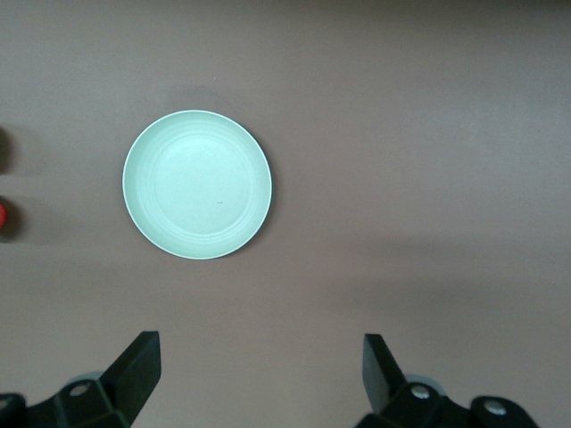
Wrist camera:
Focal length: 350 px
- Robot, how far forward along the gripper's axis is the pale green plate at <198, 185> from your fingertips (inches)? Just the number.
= 15.3
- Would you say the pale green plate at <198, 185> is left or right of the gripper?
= left
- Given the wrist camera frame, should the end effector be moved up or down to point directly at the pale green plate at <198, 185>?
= up
